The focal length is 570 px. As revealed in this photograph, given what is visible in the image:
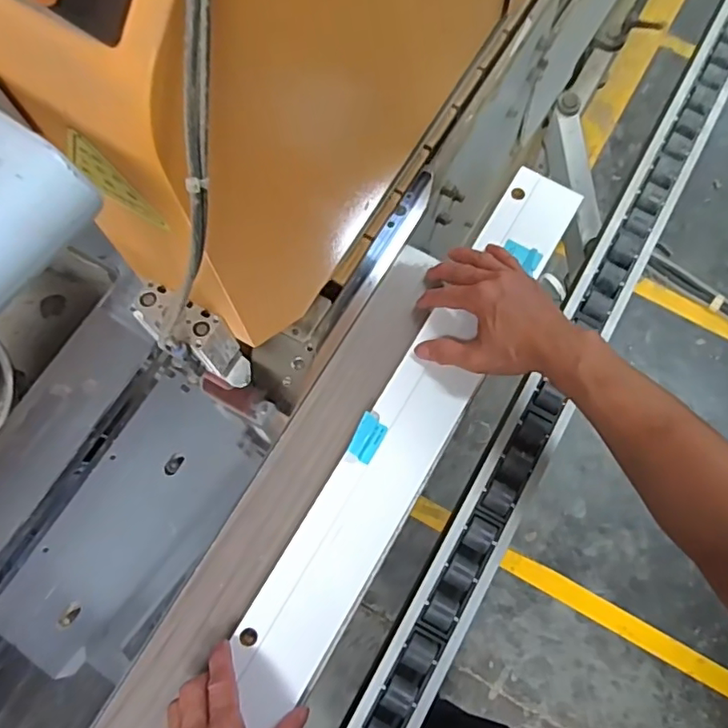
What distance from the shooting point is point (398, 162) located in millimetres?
591

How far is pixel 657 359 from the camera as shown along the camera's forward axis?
4.976ft

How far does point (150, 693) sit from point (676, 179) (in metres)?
0.73

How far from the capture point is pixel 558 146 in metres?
1.03

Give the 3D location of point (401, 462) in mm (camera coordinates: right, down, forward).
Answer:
(36, 93, 508)

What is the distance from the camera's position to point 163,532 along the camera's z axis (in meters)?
0.85

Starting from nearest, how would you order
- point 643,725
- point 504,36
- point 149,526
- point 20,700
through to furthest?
point 20,700 → point 504,36 → point 149,526 → point 643,725

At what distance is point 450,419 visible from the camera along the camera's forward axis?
0.52 m

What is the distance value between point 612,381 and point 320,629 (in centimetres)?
31.2

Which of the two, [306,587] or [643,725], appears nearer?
[306,587]

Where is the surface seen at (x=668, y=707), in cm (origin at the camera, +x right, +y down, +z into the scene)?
(71.0, 80.3, 118.6)

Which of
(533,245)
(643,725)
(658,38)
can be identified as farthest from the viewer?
(658,38)

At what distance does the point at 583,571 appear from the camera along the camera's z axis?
1.32m

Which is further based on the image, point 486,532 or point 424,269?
point 424,269

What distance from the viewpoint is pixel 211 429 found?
0.92 m

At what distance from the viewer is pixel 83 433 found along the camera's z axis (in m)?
0.52

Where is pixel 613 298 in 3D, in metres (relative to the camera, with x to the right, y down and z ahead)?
(0.264, -0.065, 0.593)

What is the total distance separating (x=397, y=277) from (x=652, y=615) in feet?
3.81

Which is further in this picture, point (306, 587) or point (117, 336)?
point (117, 336)

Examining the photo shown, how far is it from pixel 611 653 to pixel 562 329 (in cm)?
112.9

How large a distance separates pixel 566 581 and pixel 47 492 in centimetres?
119.6

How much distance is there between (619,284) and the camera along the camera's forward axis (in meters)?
0.59

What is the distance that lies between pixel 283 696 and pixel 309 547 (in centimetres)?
11.9
